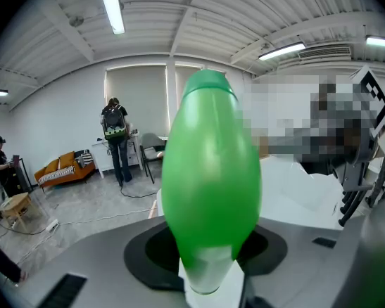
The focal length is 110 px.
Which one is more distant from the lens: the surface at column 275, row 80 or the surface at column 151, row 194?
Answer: The surface at column 275, row 80
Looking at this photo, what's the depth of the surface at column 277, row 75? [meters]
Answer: 2.21 meters
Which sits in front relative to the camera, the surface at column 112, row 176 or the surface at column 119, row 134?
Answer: The surface at column 119, row 134
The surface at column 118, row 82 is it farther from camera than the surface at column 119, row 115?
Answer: Yes
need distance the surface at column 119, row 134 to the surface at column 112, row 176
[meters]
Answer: 1.05 meters
